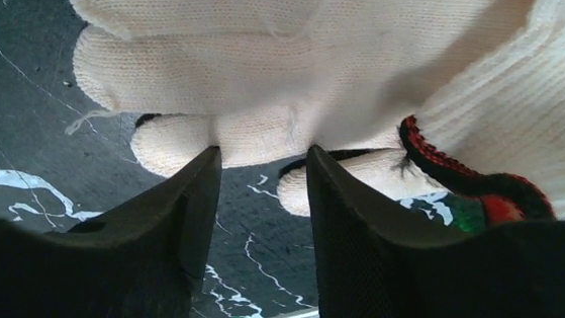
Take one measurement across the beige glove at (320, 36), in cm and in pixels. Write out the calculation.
True size ≈ 12.1 cm
Opposite edges: (81, 36), (510, 36)
Size in pixels = 510 - 81 = 429 px
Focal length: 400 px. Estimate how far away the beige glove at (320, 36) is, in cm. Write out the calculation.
Distance = focal length · true size / size in pixels = 400 · 12.1 / 429 = 11.3 cm
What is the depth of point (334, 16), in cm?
10.7
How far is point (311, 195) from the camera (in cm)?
12.2
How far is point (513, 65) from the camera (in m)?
0.106
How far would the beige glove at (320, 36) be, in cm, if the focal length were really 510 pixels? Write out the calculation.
Distance = focal length · true size / size in pixels = 510 · 12.1 / 429 = 14.4 cm
